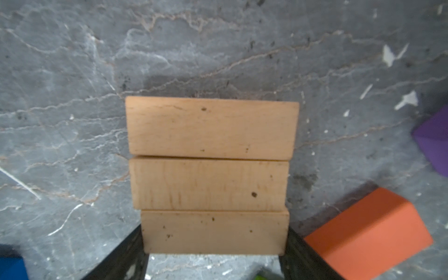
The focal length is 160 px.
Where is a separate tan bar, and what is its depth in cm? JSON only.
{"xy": [190, 127], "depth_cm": 6.9}
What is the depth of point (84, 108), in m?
0.082
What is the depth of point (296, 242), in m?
0.074
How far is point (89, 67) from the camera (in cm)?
7.8
